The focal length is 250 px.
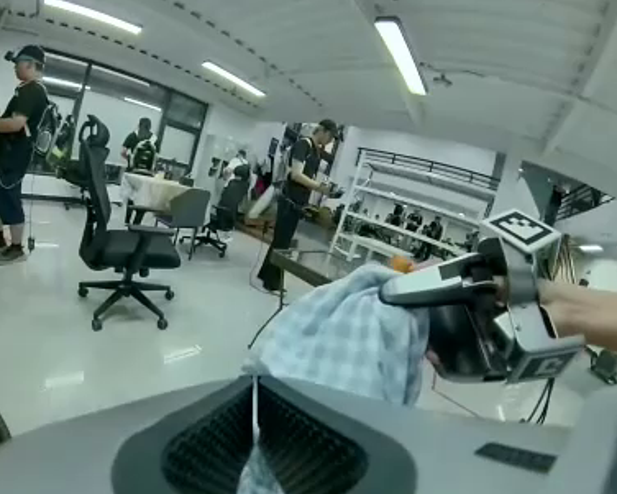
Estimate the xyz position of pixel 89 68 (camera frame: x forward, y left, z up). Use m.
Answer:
(2.593, 3.449, 3.144)

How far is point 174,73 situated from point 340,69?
307.1 centimetres

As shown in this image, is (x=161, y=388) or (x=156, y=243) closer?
(x=161, y=388)

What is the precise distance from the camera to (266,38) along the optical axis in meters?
2.641

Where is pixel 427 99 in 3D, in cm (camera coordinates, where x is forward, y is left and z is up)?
(322.4, -175.8, 206.5)

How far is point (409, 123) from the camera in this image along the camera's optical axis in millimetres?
4192

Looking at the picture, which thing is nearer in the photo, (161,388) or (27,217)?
(161,388)

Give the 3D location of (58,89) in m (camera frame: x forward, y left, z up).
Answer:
(2.329, 3.851, 2.707)

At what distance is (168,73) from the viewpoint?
3.579 meters

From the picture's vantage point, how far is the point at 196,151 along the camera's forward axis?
476.1 cm

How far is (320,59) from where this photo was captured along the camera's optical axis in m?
2.958

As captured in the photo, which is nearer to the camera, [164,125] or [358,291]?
[358,291]

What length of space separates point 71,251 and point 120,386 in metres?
1.675

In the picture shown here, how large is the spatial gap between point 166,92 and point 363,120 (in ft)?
12.793

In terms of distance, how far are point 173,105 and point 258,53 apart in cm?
218.7

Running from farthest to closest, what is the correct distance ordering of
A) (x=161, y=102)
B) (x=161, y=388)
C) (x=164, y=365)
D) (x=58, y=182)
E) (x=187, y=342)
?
(x=161, y=102) > (x=58, y=182) > (x=187, y=342) > (x=164, y=365) > (x=161, y=388)

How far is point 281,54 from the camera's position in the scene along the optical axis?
301.1 centimetres

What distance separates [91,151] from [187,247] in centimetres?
214.4

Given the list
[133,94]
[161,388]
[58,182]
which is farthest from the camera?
[133,94]

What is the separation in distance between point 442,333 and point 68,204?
470.8 cm

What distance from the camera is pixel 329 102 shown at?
170.16 inches

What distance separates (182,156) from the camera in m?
4.577

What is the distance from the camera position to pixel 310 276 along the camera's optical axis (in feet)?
3.842
